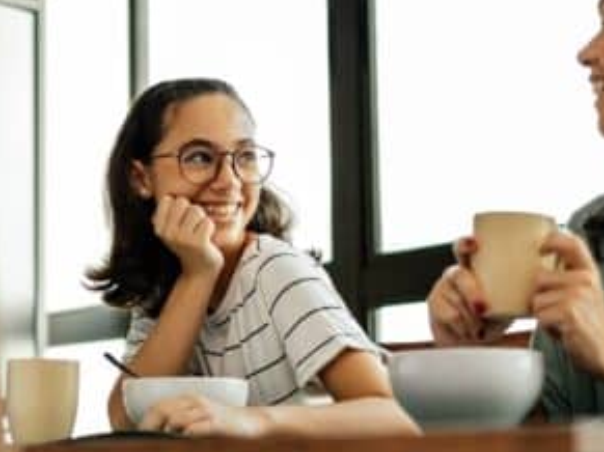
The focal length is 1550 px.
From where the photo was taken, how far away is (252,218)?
2080 mm

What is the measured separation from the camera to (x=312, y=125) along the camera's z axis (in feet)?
10.8

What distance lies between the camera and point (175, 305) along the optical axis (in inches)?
71.5

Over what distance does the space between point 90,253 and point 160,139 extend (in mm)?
2043

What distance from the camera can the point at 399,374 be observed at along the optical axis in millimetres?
1066

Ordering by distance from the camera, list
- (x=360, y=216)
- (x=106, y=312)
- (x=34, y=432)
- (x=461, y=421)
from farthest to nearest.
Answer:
(x=106, y=312)
(x=360, y=216)
(x=34, y=432)
(x=461, y=421)

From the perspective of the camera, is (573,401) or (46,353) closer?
(573,401)

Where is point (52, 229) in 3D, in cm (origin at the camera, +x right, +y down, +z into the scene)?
(-65, 1, 402)

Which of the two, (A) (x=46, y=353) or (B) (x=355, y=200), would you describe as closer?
(B) (x=355, y=200)

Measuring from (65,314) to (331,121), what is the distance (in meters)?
1.07

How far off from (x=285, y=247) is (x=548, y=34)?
108cm

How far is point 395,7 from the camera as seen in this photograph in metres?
3.09

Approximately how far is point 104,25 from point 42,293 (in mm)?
810

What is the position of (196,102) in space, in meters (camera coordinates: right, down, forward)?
(-0.13, -0.16, 1.97)

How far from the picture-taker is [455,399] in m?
1.06

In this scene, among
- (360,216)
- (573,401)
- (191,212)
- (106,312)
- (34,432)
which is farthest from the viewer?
(106,312)

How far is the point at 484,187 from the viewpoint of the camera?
286cm

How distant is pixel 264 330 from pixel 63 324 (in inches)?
84.1

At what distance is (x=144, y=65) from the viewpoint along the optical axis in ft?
12.6

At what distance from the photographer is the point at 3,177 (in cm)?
355

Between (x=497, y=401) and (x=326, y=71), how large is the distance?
2217mm

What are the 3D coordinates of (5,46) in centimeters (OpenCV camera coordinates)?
(-69, -42, 360)

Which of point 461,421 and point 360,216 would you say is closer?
point 461,421
